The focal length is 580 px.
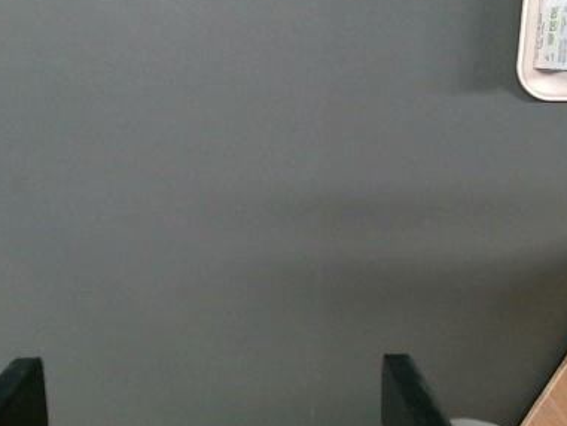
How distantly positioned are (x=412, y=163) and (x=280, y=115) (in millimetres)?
142

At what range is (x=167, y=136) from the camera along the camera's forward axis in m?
0.568

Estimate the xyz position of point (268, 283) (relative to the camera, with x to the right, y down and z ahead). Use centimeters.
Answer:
(-1.7, 7.4, 61.8)

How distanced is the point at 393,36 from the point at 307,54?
0.084 meters

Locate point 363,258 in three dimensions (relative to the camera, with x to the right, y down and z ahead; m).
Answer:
(0.083, 0.047, 0.614)

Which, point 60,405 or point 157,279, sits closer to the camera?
point 157,279

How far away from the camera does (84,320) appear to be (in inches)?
24.49

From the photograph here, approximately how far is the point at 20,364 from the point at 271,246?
46.7 cm

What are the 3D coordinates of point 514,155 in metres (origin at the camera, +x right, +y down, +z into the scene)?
(0.231, -0.058, 0.589)

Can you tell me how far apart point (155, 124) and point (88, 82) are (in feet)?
0.251

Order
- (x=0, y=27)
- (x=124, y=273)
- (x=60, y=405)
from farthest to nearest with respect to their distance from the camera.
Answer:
(x=60, y=405)
(x=124, y=273)
(x=0, y=27)

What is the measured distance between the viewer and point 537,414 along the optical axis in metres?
0.643

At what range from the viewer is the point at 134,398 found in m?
0.651

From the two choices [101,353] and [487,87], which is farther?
[101,353]

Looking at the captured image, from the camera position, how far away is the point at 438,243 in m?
0.613

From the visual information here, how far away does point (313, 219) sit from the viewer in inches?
23.60

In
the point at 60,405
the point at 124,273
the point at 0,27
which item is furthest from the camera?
the point at 60,405

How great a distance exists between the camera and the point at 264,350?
2.100 ft

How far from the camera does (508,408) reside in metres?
0.672

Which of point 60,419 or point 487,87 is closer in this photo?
point 487,87

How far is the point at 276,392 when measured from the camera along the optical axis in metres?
0.655

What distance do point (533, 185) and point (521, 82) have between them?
0.107m

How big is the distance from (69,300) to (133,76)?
25.0 cm
